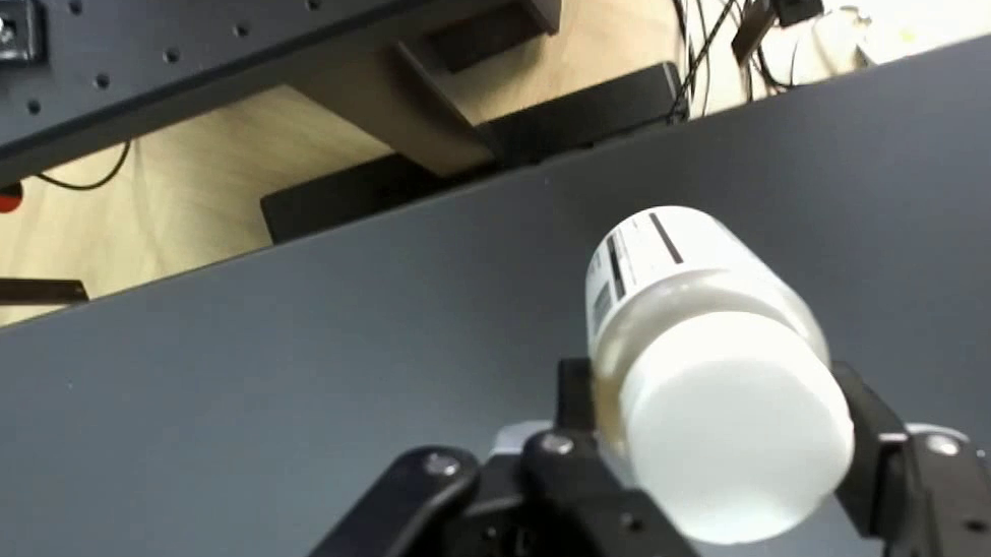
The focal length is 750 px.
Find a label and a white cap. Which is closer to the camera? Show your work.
Label: at (671, 240), depth: about 18.2 cm
White cap: at (738, 425), depth: about 13.6 cm
Depths: 13.6 < 18.2
Closer: white cap
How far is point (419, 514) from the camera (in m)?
0.10
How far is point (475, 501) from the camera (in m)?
0.11
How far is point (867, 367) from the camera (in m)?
0.30
